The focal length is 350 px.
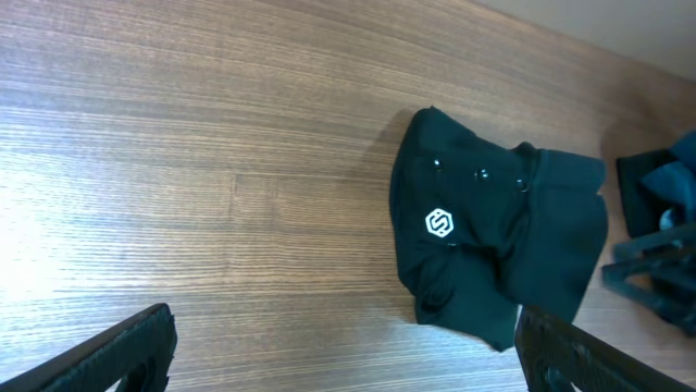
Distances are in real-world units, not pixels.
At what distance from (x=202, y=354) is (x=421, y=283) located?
197mm

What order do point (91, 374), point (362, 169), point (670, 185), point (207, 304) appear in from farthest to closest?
point (670, 185), point (362, 169), point (207, 304), point (91, 374)

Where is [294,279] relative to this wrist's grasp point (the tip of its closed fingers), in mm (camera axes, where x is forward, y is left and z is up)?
(212, 46, -38)

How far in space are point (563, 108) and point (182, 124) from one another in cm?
50.4

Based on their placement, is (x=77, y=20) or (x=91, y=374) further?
(x=77, y=20)

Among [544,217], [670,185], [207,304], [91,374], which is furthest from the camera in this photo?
[670,185]

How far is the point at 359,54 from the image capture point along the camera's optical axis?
1.278 feet

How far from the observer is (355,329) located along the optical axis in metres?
0.318

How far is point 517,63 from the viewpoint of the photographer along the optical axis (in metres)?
0.490

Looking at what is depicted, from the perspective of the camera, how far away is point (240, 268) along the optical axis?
29.3 centimetres

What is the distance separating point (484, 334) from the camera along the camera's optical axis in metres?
0.352

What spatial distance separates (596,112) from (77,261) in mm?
666

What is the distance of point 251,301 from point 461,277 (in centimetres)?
19.6

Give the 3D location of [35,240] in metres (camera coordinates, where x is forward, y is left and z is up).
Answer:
(0.246, 0.221, -0.030)

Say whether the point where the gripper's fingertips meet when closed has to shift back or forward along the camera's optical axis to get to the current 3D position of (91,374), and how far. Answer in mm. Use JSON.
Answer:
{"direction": "back", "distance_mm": 30}

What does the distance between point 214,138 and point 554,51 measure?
0.511 meters

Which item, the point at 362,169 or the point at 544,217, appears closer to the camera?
the point at 544,217

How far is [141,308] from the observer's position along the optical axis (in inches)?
10.25

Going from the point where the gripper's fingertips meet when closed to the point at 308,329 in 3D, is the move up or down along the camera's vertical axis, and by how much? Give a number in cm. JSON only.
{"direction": "down", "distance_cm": 8.0}

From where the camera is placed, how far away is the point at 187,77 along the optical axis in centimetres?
31.2

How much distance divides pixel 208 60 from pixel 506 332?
0.394 metres

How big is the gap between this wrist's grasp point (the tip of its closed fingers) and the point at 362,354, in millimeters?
245

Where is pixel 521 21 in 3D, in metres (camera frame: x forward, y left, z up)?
(0.516, -0.255, 0.259)

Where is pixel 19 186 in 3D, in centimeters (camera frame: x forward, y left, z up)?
(24.9, 23.5, 0.7)

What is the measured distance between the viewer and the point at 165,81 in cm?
30.4

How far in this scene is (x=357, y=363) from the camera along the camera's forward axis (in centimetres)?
31.1
